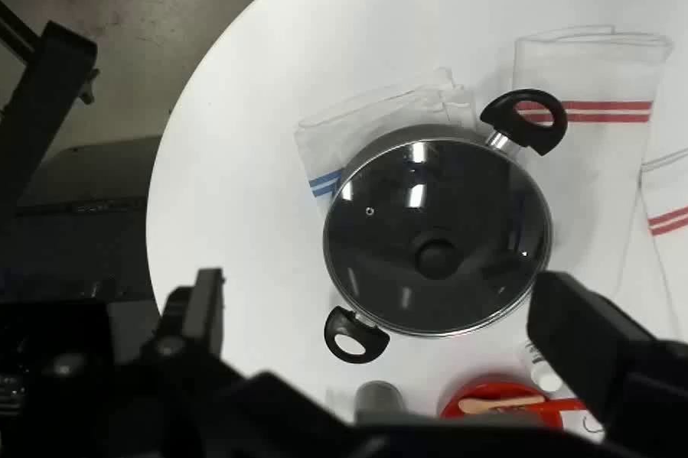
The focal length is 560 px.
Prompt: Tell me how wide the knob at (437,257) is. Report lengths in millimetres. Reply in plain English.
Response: To grasp the knob at (437,257), the gripper must open about 44 millimetres.

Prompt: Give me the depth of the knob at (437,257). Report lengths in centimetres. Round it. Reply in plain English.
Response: In this image, the depth of the knob at (437,257) is roughly 59 centimetres.

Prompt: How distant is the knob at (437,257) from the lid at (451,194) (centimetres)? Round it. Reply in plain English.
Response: The Euclidean distance from the lid at (451,194) to the knob at (437,257) measures 8 centimetres.

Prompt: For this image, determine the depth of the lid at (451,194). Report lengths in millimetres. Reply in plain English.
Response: The distance from the camera to the lid at (451,194) is 618 millimetres.

